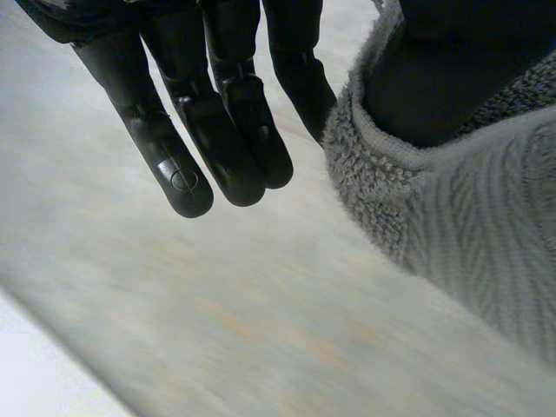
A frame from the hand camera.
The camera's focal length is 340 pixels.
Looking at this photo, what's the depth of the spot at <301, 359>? 0.524 metres.
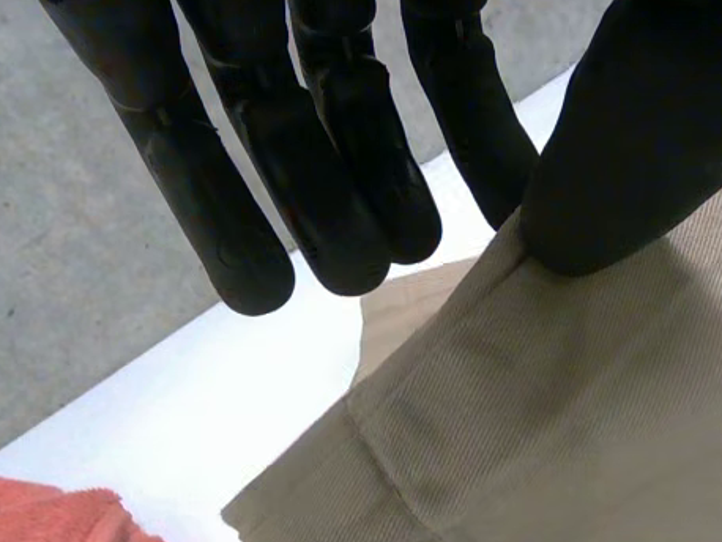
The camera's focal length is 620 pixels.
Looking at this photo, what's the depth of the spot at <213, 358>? 0.525 metres.
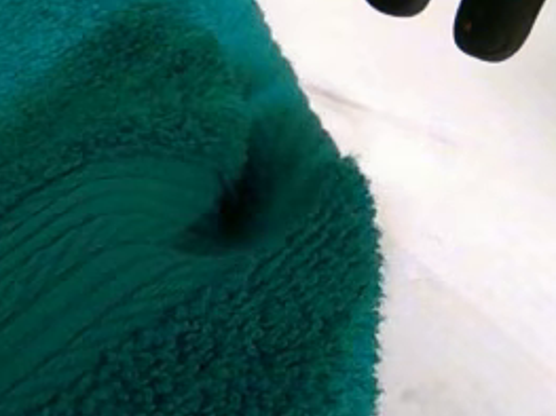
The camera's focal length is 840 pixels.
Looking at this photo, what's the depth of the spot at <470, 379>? 0.223 metres.
